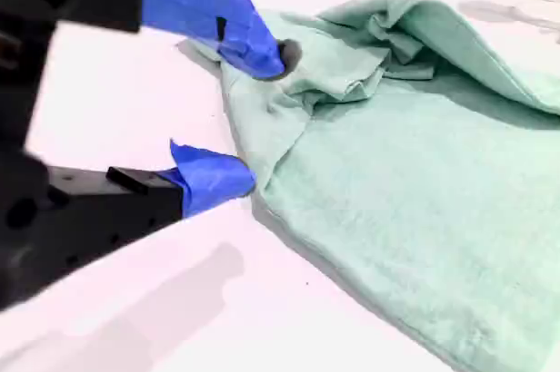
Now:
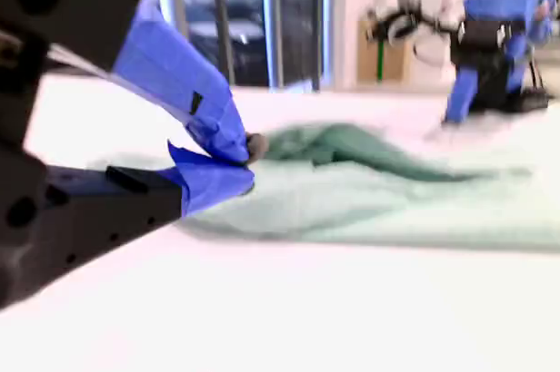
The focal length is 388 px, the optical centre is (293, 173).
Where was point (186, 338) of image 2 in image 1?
[241, 248]
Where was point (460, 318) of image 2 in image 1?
[533, 286]
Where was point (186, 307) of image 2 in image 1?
[244, 215]
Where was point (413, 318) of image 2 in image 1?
[478, 275]
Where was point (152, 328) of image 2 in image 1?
[210, 231]
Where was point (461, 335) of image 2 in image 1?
[529, 304]
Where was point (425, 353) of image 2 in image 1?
[482, 316]
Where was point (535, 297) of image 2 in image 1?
out of view
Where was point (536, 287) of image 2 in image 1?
out of view
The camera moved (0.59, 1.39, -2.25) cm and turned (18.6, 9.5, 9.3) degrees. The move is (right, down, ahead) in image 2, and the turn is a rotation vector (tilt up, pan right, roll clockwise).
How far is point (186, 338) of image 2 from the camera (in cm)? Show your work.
In image 1: (241, 248)
Lens distortion: too large to triangulate
Depth by eye ≈ 15.5 cm
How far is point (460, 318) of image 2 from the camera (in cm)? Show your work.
In image 1: (533, 286)
Lens distortion: too large to triangulate
Depth by eye ≈ 16.1 cm
